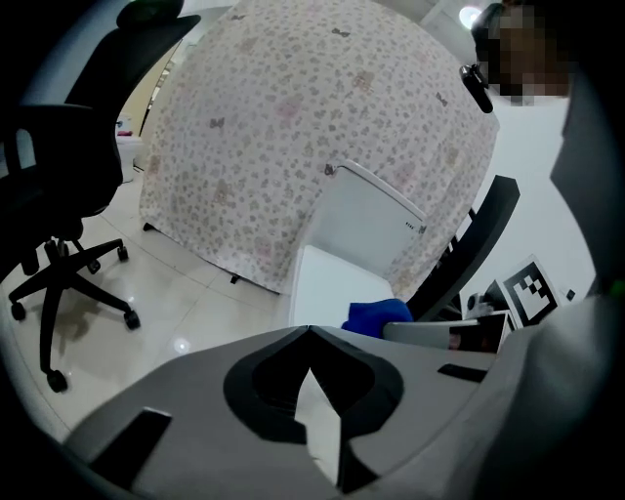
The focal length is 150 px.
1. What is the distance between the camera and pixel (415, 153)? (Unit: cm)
56.2 centimetres
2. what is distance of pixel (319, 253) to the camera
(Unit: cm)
45.4 centimetres
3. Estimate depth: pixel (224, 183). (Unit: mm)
620 millimetres
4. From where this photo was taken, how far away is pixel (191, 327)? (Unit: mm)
444 millimetres
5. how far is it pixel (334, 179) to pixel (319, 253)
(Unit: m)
0.237 metres
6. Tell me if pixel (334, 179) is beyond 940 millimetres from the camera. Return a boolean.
false
